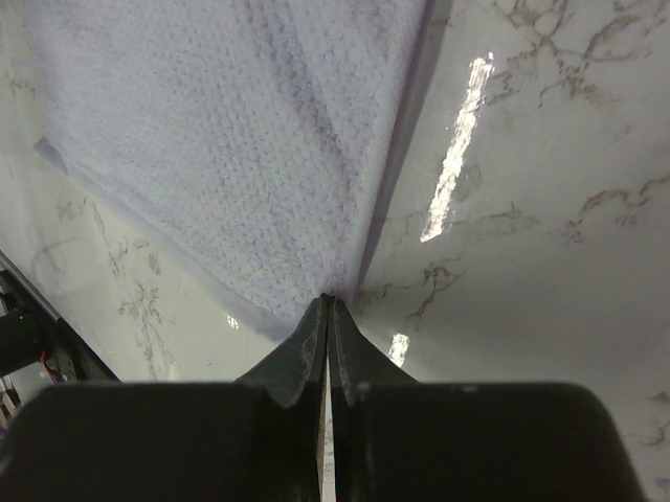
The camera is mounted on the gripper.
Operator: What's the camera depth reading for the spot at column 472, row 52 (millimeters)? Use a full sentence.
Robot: The distance from the camera to the spot at column 472, row 52 is 97 millimetres.
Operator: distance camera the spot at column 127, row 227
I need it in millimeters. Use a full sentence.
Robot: Measured from the camera, the spot at column 127, row 227 is 248 millimetres away.
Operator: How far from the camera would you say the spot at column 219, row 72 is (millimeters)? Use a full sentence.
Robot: The spot at column 219, row 72 has a depth from the camera of 150 millimetres.
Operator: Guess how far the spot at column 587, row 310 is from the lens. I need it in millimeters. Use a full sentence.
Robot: The spot at column 587, row 310 sits 99 millimetres from the camera.
